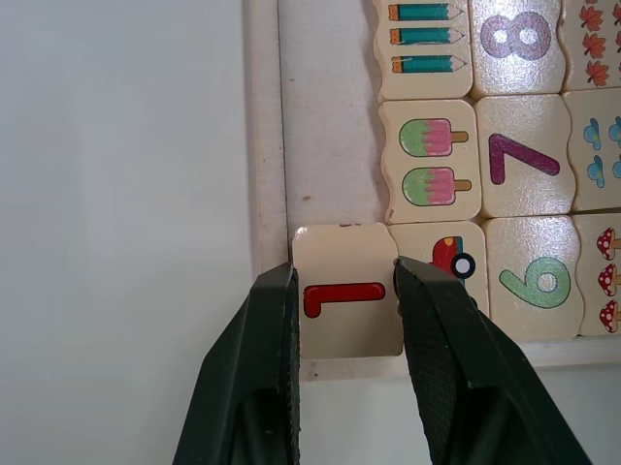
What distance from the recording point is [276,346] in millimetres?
66

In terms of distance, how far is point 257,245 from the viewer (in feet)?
0.356

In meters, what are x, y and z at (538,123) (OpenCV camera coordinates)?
(0.067, -0.032, 0.113)

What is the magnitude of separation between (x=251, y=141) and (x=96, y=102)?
4.5cm

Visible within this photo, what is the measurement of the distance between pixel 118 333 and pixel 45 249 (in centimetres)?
3.1

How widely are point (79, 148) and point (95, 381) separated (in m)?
0.065

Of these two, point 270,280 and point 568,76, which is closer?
point 270,280

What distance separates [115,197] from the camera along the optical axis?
10.7 centimetres

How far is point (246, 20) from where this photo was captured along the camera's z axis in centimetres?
11.0

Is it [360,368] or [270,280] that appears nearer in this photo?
[270,280]

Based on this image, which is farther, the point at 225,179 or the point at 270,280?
the point at 225,179

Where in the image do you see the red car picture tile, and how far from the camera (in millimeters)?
(446, 261), 111 millimeters

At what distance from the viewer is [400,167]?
4.36 inches

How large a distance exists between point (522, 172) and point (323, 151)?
0.059 m

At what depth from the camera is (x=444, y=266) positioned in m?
0.111

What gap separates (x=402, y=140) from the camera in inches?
4.36

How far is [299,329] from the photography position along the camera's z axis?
0.318ft

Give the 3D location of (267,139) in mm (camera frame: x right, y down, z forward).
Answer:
(-13, -26, 109)
